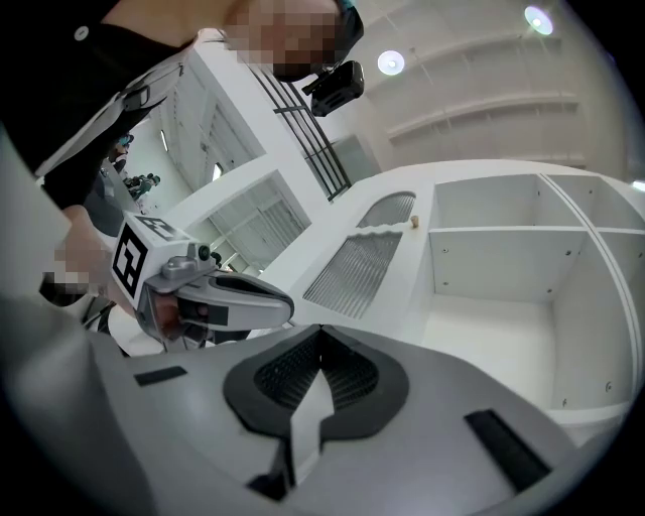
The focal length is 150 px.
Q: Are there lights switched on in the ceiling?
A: Yes, they are lit.
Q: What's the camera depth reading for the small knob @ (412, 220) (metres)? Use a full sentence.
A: The estimated depth of the small knob @ (412, 220) from the camera is 0.33 m.
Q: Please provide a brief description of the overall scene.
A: A person dressed in dark clothing and wearing a head-mounted device holds a handheld gripper device in a bright interior. A white cabinet with empty compartments and ribbed panels stands nearby. Round lights are visible on the white ceiling above.
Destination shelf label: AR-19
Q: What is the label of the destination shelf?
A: AR-19
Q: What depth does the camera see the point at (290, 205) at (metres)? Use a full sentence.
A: The point at (290, 205) sits 1.90 m from the camera.
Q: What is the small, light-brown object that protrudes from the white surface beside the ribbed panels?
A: A small knob.
